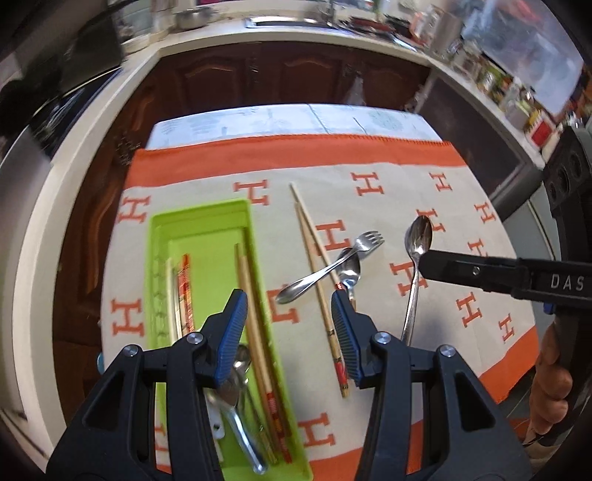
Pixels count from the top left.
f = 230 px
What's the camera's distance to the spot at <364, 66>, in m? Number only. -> 0.692
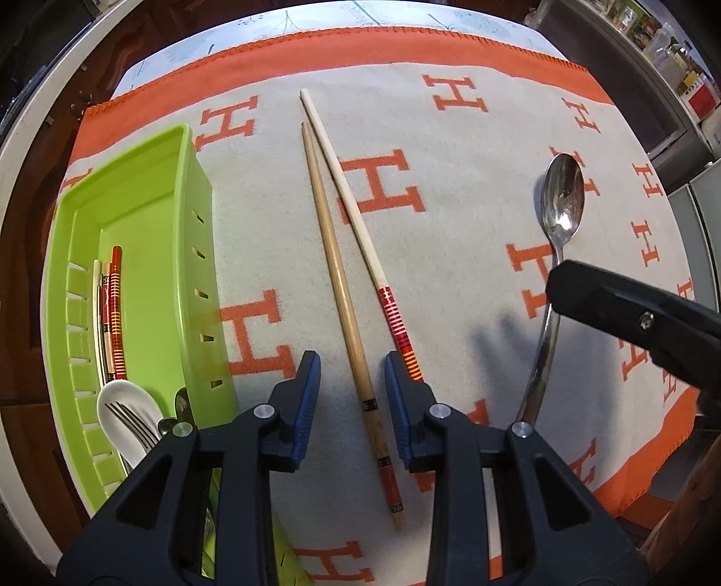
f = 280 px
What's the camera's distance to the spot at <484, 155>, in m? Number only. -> 0.156
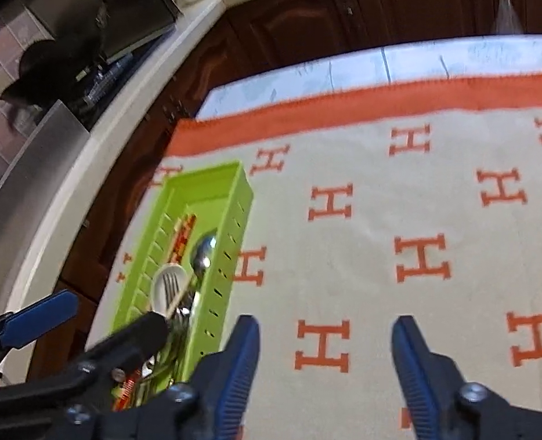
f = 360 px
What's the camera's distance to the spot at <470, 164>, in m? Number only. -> 0.315
